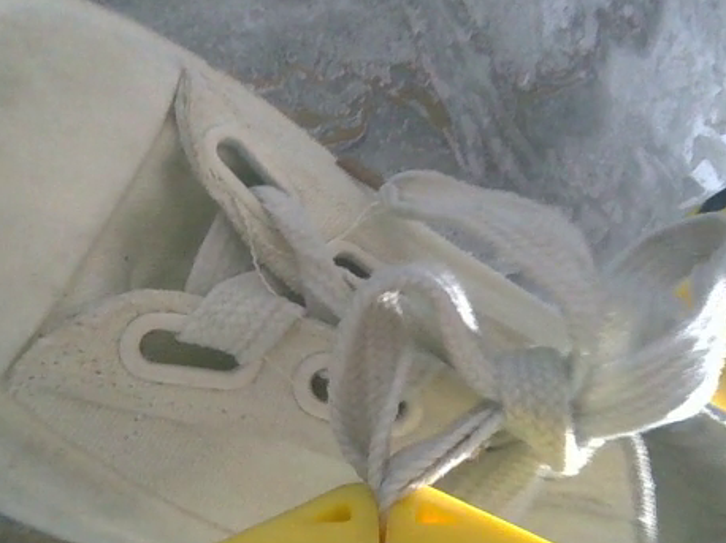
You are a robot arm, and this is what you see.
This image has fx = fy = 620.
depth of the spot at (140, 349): 4.3 inches
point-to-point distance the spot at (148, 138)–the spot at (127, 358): 1.6 inches
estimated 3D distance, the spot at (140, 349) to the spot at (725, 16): 18.6 inches
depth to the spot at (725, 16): 16.9 inches
